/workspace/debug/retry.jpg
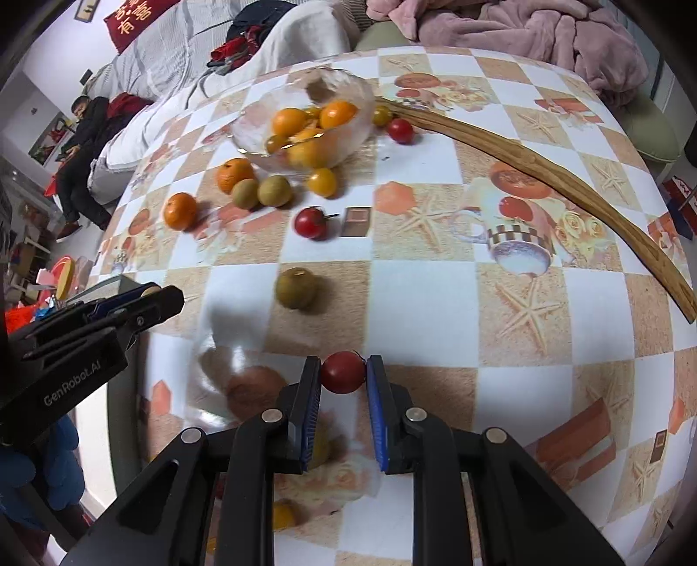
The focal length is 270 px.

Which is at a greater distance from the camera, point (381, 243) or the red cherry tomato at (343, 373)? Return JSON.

{"estimate": "point (381, 243)"}

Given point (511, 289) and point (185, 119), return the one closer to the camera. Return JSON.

{"estimate": "point (511, 289)"}

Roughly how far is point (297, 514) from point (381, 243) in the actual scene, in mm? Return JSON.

{"estimate_mm": 186}

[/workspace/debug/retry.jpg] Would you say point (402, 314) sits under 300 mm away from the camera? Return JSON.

{"estimate": true}

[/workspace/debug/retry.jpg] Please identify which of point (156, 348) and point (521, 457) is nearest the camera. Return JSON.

{"estimate": "point (521, 457)"}

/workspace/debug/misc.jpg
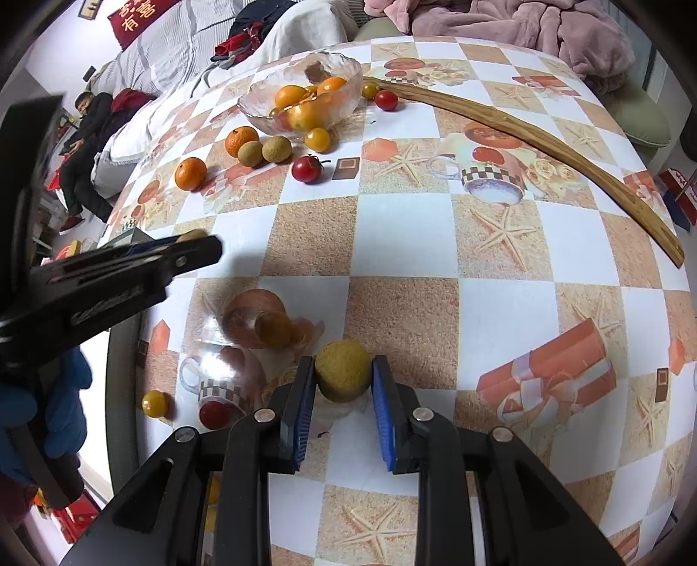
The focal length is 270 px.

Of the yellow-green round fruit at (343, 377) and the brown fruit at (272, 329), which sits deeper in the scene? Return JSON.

{"estimate": "brown fruit"}

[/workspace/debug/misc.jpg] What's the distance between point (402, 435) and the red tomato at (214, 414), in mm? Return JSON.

{"estimate_mm": 129}

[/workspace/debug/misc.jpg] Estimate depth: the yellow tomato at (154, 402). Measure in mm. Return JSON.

{"estimate_mm": 160}

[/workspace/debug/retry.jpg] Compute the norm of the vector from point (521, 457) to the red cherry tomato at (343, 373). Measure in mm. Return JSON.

{"estimate_mm": 81}

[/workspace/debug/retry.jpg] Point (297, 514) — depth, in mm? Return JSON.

{"estimate_mm": 126}

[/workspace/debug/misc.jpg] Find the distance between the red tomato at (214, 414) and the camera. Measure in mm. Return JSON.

{"estimate_mm": 144}

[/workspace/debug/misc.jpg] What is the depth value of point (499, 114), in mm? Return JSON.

{"estimate_mm": 167}

